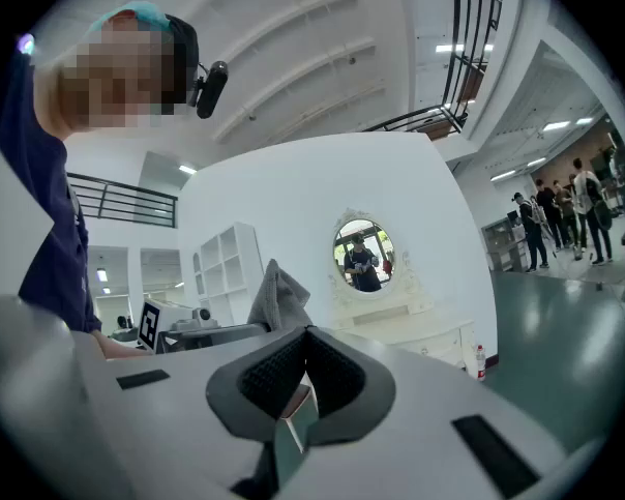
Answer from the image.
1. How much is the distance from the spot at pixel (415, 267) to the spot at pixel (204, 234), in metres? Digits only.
2.472
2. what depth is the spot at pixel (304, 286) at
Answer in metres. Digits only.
1.288
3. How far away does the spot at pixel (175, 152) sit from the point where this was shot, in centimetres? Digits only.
316.0
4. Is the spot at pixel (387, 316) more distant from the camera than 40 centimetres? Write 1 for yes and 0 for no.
1
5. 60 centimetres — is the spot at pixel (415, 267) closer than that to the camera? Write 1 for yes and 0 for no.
0
